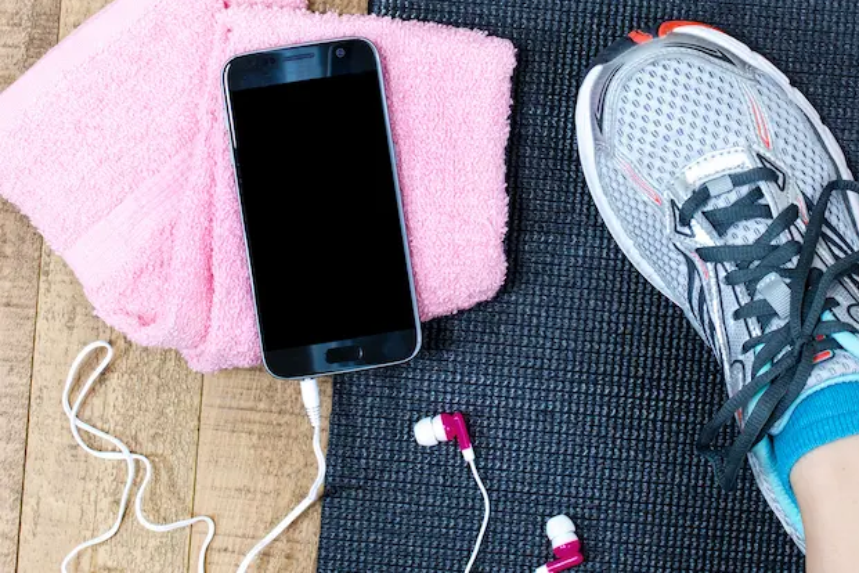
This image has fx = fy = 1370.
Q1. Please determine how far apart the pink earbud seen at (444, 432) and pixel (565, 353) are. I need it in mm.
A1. It's about 63 mm.

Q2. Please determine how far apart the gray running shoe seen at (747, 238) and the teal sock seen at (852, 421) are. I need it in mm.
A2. It's about 95 mm.

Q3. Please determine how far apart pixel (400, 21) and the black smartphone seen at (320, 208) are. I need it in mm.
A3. It's about 89 mm.

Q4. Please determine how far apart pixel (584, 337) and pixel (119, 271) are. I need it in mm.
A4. It's about 201 mm.

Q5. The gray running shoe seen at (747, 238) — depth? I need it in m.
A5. I'd say 0.580 m.

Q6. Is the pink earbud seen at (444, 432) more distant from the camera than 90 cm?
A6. No.

